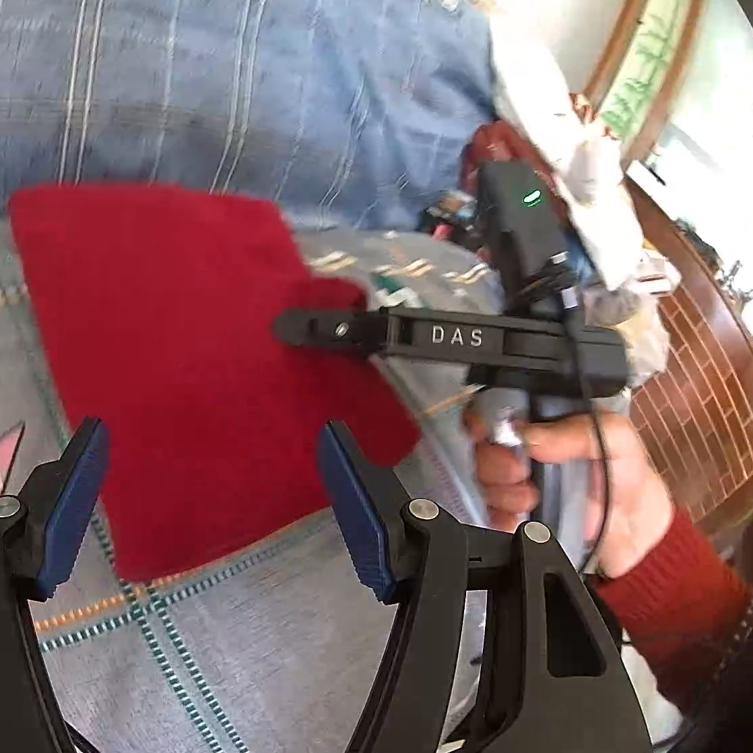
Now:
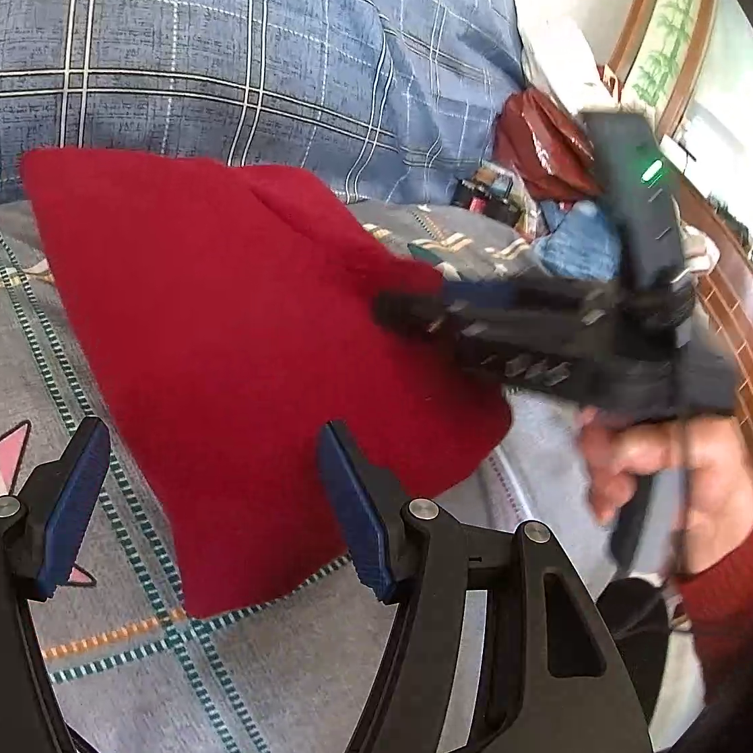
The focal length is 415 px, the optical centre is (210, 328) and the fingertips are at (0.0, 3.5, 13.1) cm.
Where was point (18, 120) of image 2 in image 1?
[23, 146]
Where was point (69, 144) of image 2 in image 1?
[67, 173]
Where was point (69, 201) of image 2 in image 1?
[52, 235]
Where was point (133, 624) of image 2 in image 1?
[103, 600]
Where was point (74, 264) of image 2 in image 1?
[54, 294]
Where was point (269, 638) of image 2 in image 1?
[217, 613]
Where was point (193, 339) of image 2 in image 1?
[168, 364]
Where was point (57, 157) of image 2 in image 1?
[43, 195]
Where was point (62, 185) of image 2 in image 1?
[46, 221]
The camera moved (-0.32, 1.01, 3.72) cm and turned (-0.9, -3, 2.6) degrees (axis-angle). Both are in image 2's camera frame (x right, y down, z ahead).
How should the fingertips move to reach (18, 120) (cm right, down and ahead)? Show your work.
Match in image 1: (23, 146)
Lens distortion: too large to triangulate
Estimated depth ≈ 25.7 cm
Right of the camera ≈ -14.3 cm
Down from the camera ≈ -15.5 cm
Offset = (right, down, depth) - fingertips = (-14.3, -15.5, 25.7) - (0.0, 3.5, 13.1) = (-14.3, -19.0, 12.6) cm
Between the fingers? no
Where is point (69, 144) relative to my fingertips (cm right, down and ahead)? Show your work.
Match in image 1: (67, 173)
Lens distortion: too large to triangulate
Estimated depth ≈ 29.1 cm
Right of the camera ≈ -11.2 cm
Down from the camera ≈ -14.5 cm
Offset = (right, down, depth) - fingertips = (-11.2, -14.5, 29.1) - (0.0, 3.5, 13.1) = (-11.2, -18.0, 16.0) cm
Between the fingers? no
